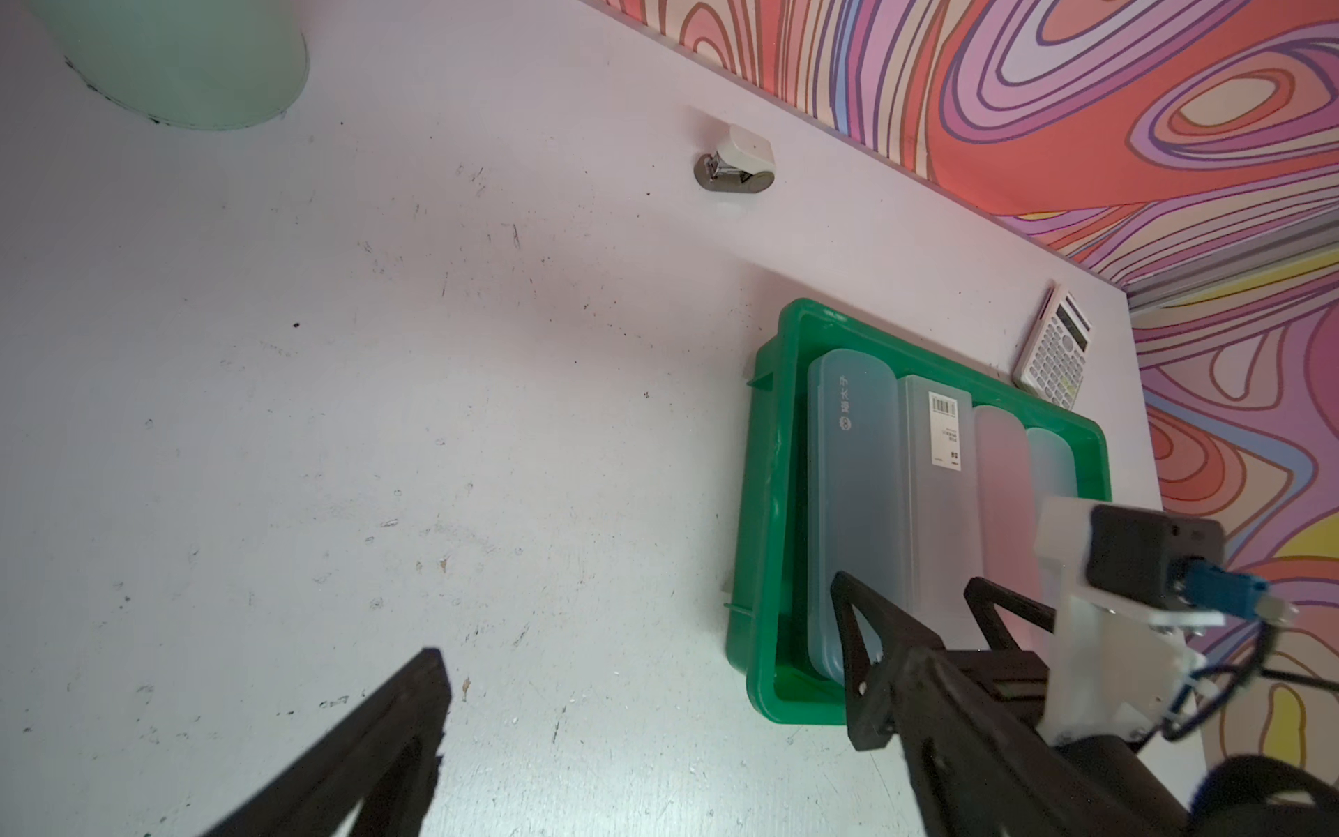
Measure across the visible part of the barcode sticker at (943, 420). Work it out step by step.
Real span ~ 5.7 cm
Opposite edges: (942, 395), (946, 467)
Apparent span = sqrt((946 - 942)**2 + (467 - 395)**2) = 72 px
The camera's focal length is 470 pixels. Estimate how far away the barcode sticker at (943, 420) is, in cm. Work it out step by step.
Depth = focal length * real span / apparent span = 470 * 5.7 / 72 = 37.2 cm
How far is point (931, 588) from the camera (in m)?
0.35
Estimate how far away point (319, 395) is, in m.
0.25
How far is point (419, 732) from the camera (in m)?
0.09
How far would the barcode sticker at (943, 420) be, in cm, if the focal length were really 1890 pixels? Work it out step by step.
Depth = focal length * real span / apparent span = 1890 * 5.7 / 72 = 149.6 cm
